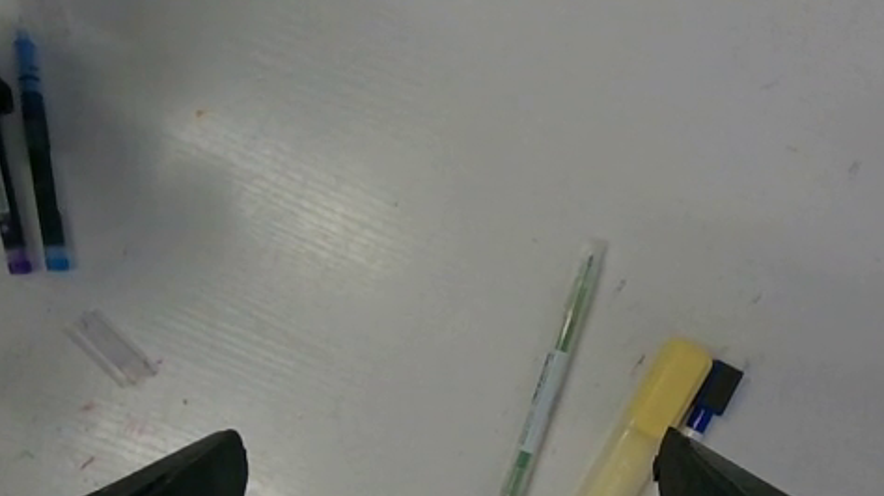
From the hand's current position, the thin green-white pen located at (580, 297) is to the right.
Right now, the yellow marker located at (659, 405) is 19.4 cm from the gripper tips.
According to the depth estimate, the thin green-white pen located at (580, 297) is 33.8 cm from the camera.
